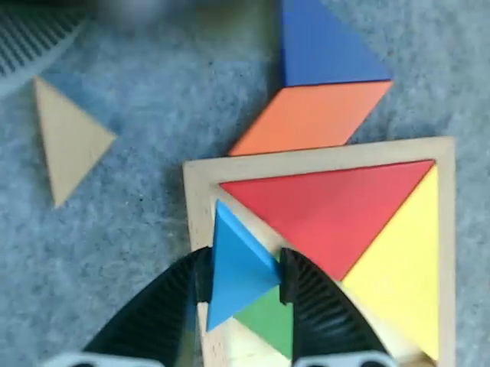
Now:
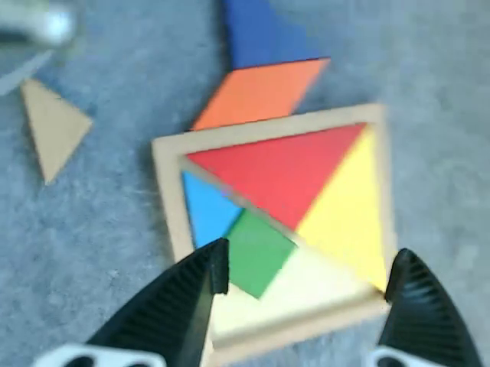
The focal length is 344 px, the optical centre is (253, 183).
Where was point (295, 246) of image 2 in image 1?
hidden
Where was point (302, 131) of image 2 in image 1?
[358, 165]
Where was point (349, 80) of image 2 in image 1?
[417, 107]
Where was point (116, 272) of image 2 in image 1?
hidden
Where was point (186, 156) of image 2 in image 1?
[220, 185]
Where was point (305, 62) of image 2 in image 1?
[370, 83]
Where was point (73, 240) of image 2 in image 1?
[80, 271]
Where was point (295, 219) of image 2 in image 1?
[338, 267]
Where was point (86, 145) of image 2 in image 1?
[105, 164]
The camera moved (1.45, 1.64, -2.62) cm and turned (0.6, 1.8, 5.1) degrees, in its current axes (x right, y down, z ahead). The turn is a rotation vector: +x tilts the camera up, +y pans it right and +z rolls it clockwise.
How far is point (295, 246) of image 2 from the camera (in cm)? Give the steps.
Match in image 1: hidden, so can't triangulate
Depth: about 18.2 cm
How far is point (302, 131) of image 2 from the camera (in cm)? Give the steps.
Match in image 1: (358, 165)
Lens distortion: small
With the camera's turn undone = (358, 165) rotated by (-0.6, -1.8, -5.1) degrees = (344, 160)
Parallax in x = 344 - 302 = 42 px
Pixels from centre = 344 - 253 = 91 px
Depth = (focal length * move right - pixels from centre * move ahead) / parallax = (344 * 1.45 - 91 * (-2.62)) / 42 = (498.8 - (-238.42)) / 42 = 737.22 / 42 = 17.6 cm
